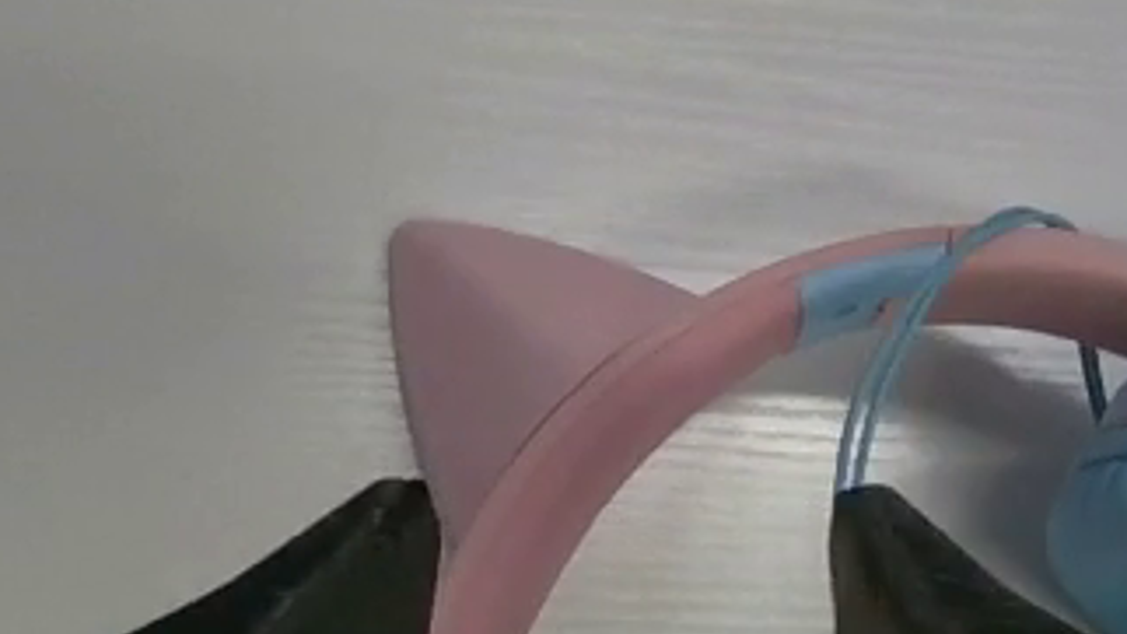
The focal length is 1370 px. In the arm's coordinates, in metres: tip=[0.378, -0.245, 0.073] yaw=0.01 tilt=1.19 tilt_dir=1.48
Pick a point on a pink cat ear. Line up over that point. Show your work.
Pink cat ear: pixel (502, 320)
Going straight down, the gripper lands at: (559, 559)
Gap right in the picture: about -0.007 m
Gap up in the picture: about 0.038 m
Picture right, in the arm's axes = (cos(yaw), sin(yaw)) = (cos(0.01), sin(0.01)) = (1.000, 0.010)
Picture up, in the arm's axes = (-sin(yaw), cos(yaw)) = (-0.010, 1.000)
Move = gap right * picture right + gap up * picture up = -0.007 * (1.000, 0.010) + 0.038 * (-0.010, 1.000) = (-0.007, 0.038) m
Target = tip + move = (0.378, -0.245) + (-0.007, 0.038) = (0.371, -0.207) m
Length of the move = sqrt((-0.007)^2 + 0.038^2) = 0.039 m
Lined up already (within 0.02 m)? 0.039 >= 0.02, so no
